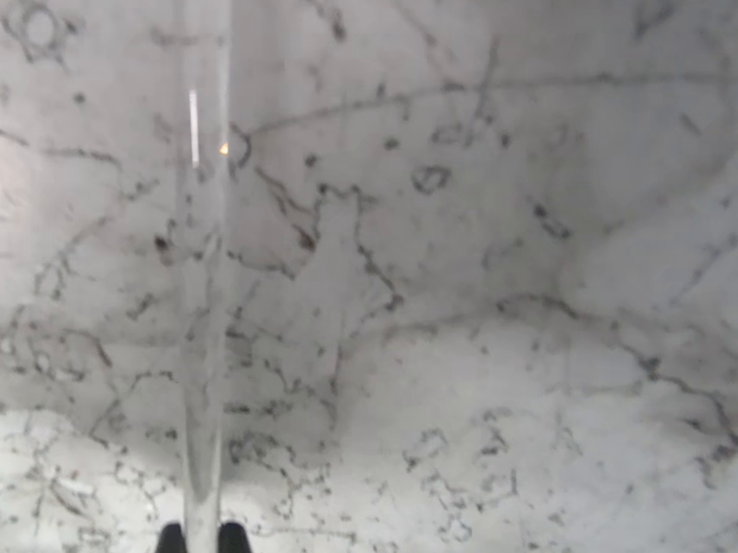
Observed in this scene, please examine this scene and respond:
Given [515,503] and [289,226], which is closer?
[289,226]

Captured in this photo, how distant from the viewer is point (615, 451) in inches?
5.14

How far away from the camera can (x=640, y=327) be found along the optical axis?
0.112m

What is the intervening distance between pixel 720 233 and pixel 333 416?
0.069 metres

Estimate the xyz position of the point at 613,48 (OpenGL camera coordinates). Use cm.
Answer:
(3.0, 2.9, -8.1)

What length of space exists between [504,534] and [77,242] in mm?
116

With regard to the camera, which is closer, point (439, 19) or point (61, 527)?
point (439, 19)

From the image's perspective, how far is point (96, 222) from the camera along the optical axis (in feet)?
0.224

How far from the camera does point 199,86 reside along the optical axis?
64 mm

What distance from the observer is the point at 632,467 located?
5.33 inches

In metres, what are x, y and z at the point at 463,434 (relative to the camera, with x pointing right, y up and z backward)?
(0.017, -0.029, -0.115)

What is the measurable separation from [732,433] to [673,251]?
0.172ft

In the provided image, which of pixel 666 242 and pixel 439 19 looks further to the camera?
pixel 666 242

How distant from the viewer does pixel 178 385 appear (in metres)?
0.088

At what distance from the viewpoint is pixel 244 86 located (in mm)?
66

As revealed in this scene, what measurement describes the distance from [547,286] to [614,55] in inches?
1.37

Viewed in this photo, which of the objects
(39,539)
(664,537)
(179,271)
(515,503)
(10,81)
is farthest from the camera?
(664,537)

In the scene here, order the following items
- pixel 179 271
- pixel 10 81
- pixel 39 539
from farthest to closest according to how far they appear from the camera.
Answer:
pixel 39 539, pixel 179 271, pixel 10 81

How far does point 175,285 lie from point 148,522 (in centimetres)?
5.7

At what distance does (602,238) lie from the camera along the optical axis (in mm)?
99

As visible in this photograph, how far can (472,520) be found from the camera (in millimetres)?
132

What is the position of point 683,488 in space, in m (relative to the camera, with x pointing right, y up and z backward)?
(0.065, -0.043, -0.144)

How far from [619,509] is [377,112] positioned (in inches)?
4.36
